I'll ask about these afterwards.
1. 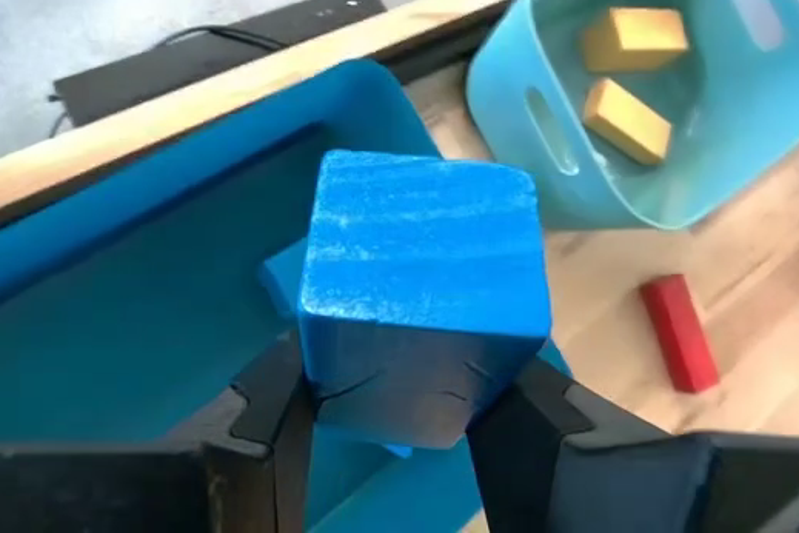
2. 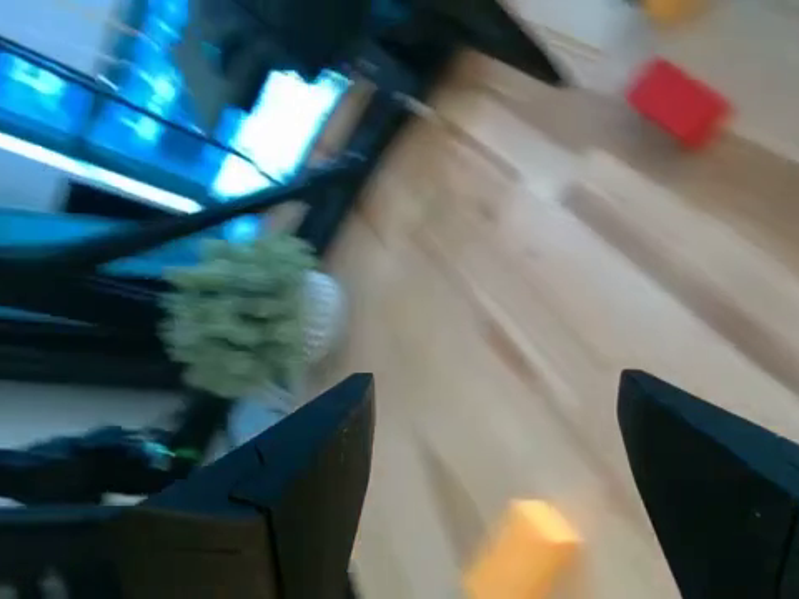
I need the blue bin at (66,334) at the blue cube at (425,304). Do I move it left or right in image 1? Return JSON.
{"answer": "right"}
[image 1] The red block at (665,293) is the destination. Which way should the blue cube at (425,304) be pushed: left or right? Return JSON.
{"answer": "right"}
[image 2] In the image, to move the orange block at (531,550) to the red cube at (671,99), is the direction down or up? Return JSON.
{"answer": "up"}
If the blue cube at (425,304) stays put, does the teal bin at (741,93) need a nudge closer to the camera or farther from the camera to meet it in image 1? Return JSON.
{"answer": "closer"}
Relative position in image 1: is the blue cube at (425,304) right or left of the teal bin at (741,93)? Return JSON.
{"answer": "left"}
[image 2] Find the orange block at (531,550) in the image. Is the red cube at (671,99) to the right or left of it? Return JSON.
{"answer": "right"}
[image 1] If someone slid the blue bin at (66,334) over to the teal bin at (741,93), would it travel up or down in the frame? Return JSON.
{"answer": "up"}
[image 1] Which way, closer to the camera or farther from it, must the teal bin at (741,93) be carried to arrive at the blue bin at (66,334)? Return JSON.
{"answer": "closer"}
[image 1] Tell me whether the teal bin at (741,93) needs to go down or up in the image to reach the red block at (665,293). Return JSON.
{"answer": "down"}
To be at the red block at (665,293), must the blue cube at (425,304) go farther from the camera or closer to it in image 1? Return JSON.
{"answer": "farther"}
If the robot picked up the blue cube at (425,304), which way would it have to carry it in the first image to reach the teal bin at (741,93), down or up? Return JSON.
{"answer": "up"}
